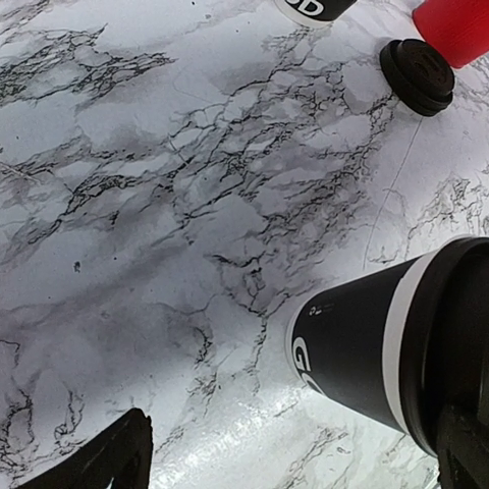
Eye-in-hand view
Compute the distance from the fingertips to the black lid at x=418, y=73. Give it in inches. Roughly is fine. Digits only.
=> 12
